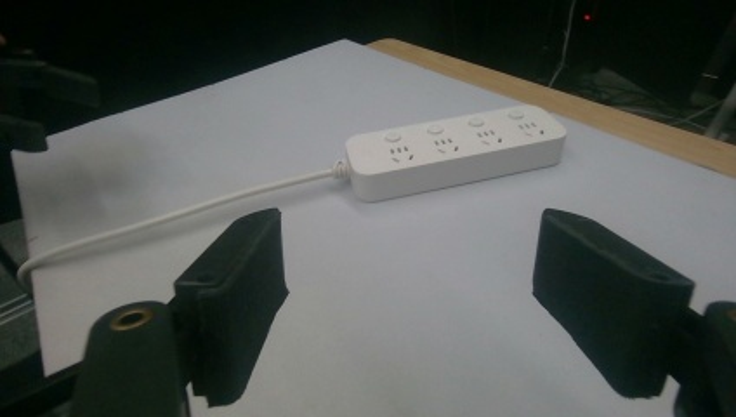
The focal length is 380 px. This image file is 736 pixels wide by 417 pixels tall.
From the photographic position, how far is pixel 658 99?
1577 millimetres

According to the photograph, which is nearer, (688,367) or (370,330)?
(688,367)

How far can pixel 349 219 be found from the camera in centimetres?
32.3

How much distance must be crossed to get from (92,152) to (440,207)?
0.401 m

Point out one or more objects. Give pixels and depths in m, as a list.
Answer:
- strip (455, 150): 0.334 m

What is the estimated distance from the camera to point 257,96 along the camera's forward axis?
20.50 inches

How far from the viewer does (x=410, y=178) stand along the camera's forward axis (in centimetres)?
32.7

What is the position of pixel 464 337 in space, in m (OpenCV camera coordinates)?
(0.060, 0.081, 0.235)

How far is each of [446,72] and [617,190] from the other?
33.5 centimetres

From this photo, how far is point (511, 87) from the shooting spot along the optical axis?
526 mm

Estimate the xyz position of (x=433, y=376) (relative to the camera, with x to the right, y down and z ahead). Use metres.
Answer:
(0.038, 0.097, 0.218)

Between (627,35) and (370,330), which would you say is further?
(627,35)

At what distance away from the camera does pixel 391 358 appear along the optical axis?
8.95 inches

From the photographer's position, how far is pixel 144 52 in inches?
23.78

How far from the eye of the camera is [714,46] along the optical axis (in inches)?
53.07

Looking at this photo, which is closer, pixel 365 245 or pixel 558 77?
pixel 365 245

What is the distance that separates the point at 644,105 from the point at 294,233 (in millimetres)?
1909

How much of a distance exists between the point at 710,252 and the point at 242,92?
1.763ft
